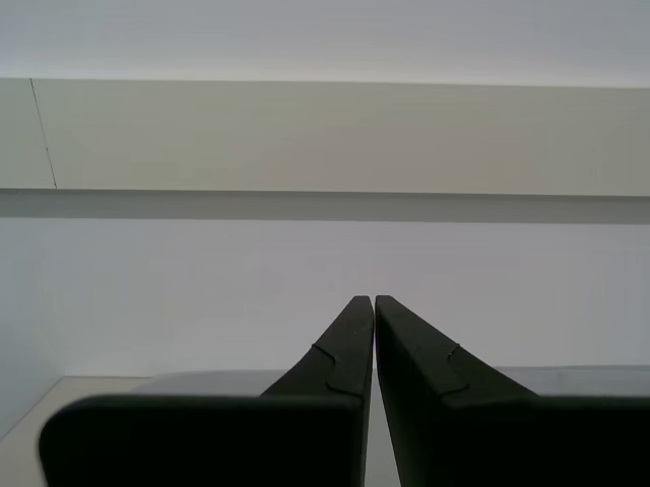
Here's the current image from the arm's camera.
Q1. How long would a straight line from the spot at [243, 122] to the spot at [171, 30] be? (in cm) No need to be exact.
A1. The distance separating the spot at [243, 122] and the spot at [171, 30] is roughly 12 cm.

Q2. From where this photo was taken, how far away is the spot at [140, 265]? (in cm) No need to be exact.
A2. Along the camera's viewing axis, the spot at [140, 265] is 55 cm out.

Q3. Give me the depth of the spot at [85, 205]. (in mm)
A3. The estimated depth of the spot at [85, 205] from the camera is 523 mm.

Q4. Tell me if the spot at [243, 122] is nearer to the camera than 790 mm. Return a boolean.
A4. True

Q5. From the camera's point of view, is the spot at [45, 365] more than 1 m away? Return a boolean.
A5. False

